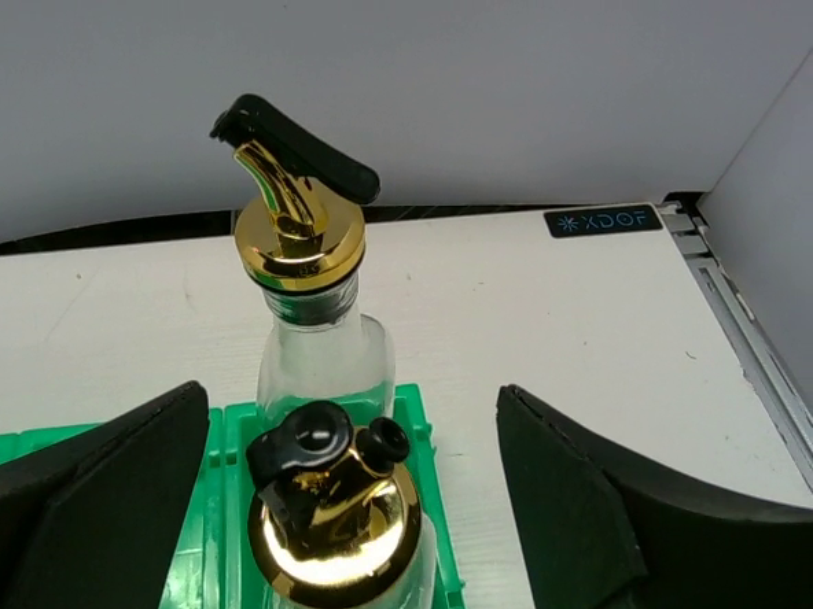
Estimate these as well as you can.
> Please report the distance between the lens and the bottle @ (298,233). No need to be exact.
5 inches, roughly.
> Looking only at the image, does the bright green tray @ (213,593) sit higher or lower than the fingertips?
In the image, the bright green tray @ (213,593) appears lower than the fingertips.
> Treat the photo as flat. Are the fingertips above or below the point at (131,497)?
The fingertips appear above the point at (131,497) in the photo.
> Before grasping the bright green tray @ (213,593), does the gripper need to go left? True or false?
true
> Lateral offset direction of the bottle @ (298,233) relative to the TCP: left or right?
Looks like left.
